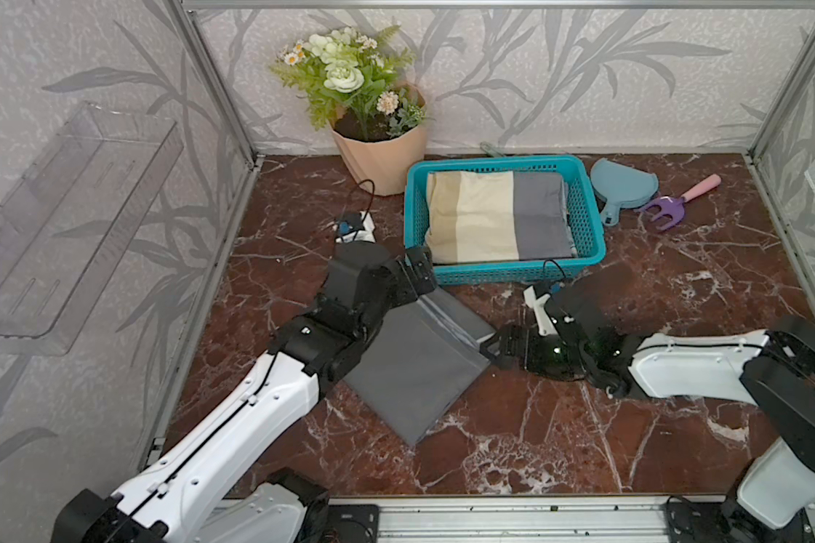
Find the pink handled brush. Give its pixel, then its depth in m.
(712, 181), 1.167 m
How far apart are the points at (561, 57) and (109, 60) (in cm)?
79.0
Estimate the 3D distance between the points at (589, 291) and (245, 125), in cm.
83.2
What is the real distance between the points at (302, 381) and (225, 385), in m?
0.459
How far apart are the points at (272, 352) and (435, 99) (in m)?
0.729
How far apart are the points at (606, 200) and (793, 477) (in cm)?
64.6
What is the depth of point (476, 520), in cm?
77.4
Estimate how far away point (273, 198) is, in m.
1.156
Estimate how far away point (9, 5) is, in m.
0.648
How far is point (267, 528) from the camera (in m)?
0.580
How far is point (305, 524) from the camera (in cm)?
64.7
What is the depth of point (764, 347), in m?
0.515
